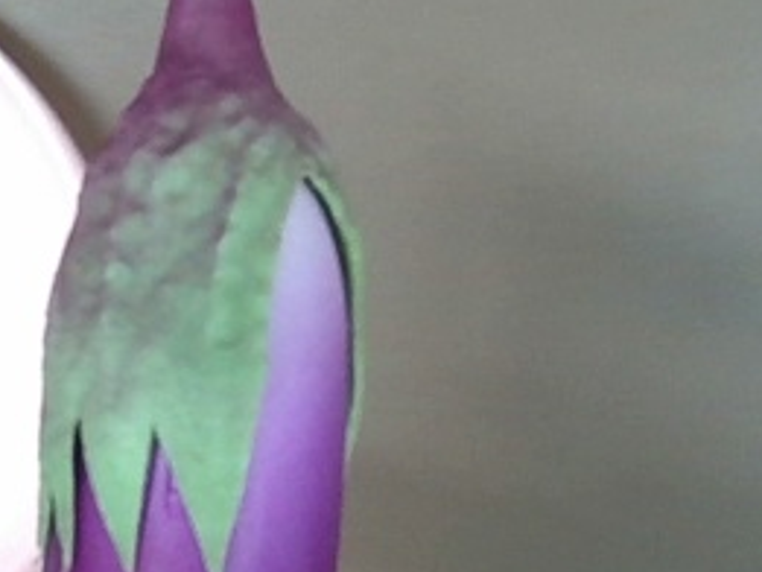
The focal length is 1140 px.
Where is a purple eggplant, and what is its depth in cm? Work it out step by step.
Pixel: (199, 412)
Edge pixels: (41, 433), (344, 449)
Apparent span = √((344 - 41)² + (449 - 433)²) = 303 px
Physical span ≈ 3.2 cm
Depth = focal length × physical span / apparent span = 1140 × 3.2 / 303 = 12.0 cm
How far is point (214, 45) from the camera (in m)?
0.128
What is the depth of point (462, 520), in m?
0.315
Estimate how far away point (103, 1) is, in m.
0.301
